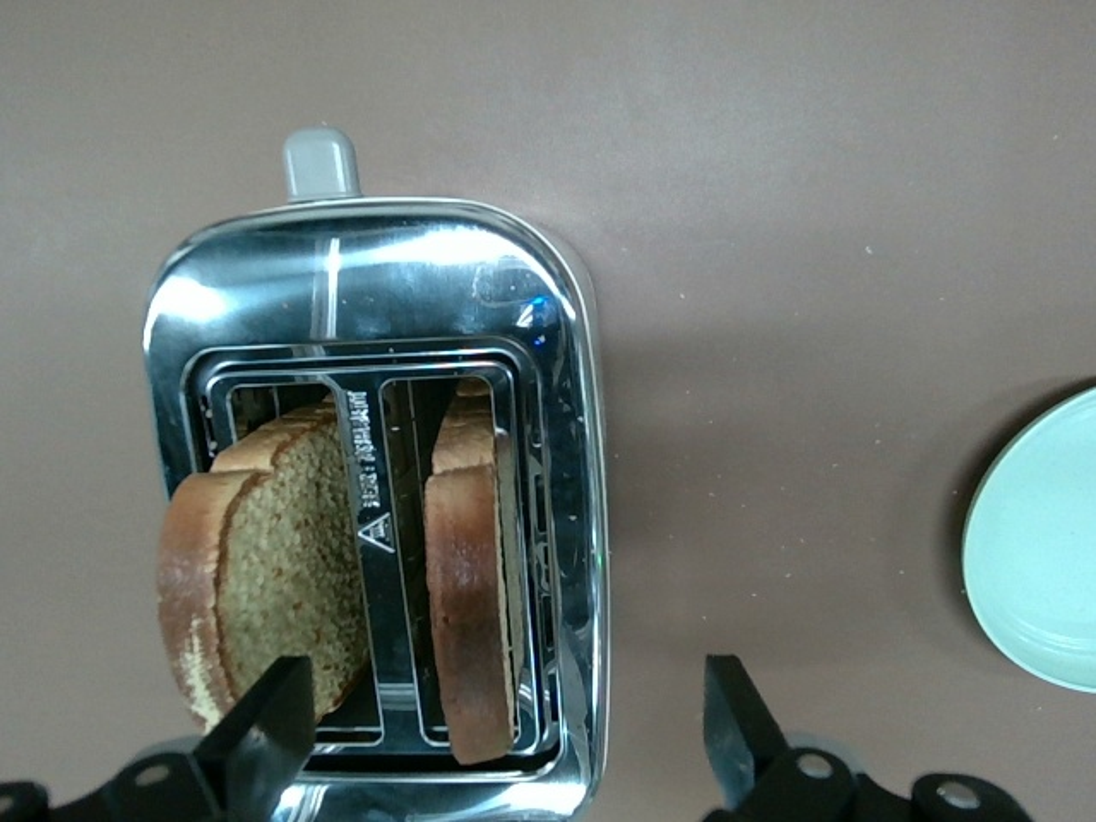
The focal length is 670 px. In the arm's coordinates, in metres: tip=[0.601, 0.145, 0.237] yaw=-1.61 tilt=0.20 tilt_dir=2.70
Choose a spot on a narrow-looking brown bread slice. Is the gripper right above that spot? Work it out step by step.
Narrow-looking brown bread slice: at (466, 583)
Spot straight below the gripper: (537, 553)
Error right in the picture ≈ -0.016 m
Error up in the picture ≈ 0.010 m, ignoring height (the point only appears below the landing spot because of the viewpoint)
Picture right, in the arm's axes = (cos(yaw), sin(yaw)) = (cos(-1.61), sin(-1.61)) = (-0.039, -0.999)
Picture up, in the arm's axes = (-sin(yaw), cos(yaw)) = (0.999, -0.039)
Move = error right × picture right + error up × picture up = -0.016 × (-0.039, -0.999) + 0.010 × (0.999, -0.039) = (0.011, 0.016) m
Goal = tip + move = (0.601, 0.145) + (0.011, 0.016) = (0.612, 0.161) m
Distance to move = √(0.011² + 0.016²) = 0.019 m
Lined up (within 0.02 m)? 0.019 < 0.02, so yes
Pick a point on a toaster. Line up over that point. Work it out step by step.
Toaster: at (360, 300)
Spot straight below the gripper: (537, 553)
Error right in the picture ≈ -0.053 m
Error up in the picture ≈ 0.085 m
Picture right, in the arm's axes = (cos(yaw), sin(yaw)) = (cos(-1.61), sin(-1.61)) = (-0.039, -0.999)
Picture up, in the arm's axes = (-sin(yaw), cos(yaw)) = (0.999, -0.039)
Move = error right × picture right + error up × picture up = -0.053 × (-0.039, -0.999) + 0.085 × (0.999, -0.039) = (0.087, 0.050) m
Goal = tip + move = (0.601, 0.145) + (0.087, 0.050) = (0.688, 0.195) m
Distance to move = √(0.087² + 0.050²) = 0.100 m
Already lined up (within 0.02 m)? 0.100 ≥ 0.02, so no
